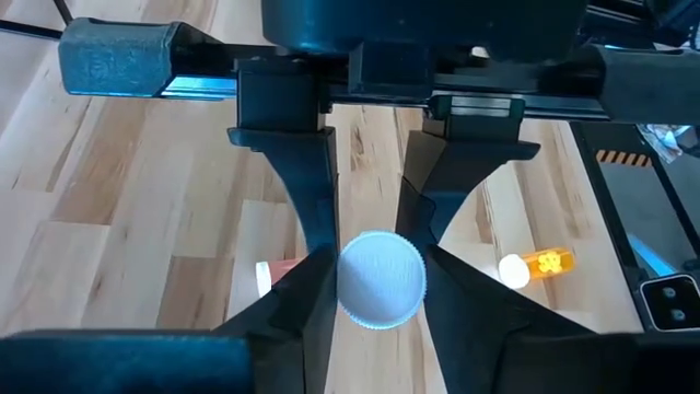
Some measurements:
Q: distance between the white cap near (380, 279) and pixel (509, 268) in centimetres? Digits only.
24.2
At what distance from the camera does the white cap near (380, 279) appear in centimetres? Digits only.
9.7
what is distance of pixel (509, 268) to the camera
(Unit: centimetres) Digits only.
30.1
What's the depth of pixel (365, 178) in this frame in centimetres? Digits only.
31.9
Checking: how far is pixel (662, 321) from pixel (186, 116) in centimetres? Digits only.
44.6
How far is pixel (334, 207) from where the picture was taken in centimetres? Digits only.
13.0
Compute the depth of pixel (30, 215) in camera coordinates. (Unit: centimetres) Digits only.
24.2
